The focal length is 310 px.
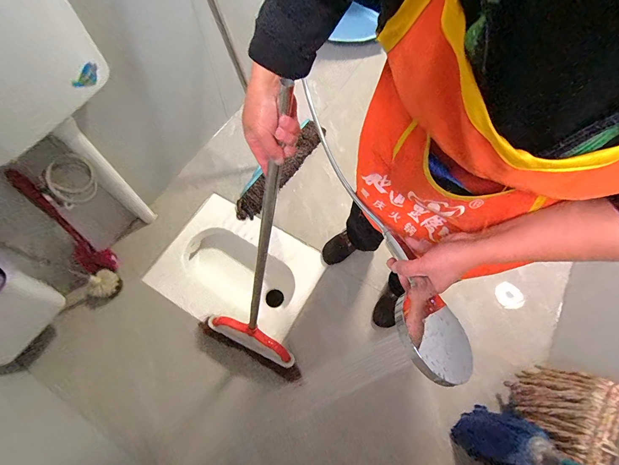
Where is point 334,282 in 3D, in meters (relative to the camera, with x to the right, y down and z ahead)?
(0.091, 0.185, 1.134)

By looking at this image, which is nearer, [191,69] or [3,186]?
[3,186]

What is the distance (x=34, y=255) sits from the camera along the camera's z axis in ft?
2.92

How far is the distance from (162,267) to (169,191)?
32.1 centimetres

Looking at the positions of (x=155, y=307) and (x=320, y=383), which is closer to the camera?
(x=320, y=383)

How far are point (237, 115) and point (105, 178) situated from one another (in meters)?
0.69

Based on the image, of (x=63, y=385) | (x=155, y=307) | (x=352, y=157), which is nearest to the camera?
(x=63, y=385)

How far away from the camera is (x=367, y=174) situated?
0.59 meters

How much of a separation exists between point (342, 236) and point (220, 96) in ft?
2.91

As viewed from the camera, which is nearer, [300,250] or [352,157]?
[300,250]

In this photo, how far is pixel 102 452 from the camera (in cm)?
95.5

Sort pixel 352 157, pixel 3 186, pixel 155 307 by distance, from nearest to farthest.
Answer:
1. pixel 3 186
2. pixel 155 307
3. pixel 352 157

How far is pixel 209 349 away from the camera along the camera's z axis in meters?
0.97

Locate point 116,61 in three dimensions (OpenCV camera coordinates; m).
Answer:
(-0.647, -0.573, 1.028)

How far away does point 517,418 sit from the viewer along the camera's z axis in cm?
83.4

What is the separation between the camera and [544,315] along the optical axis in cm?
109.5

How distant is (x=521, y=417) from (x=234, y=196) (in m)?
1.20

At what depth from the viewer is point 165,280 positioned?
1139mm

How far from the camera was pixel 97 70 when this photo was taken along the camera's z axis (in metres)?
0.76

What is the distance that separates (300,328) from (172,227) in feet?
2.18

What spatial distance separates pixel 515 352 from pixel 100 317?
4.791 feet

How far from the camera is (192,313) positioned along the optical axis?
1.13 metres

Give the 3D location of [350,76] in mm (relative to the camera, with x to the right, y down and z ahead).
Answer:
(205, -786, 1546)
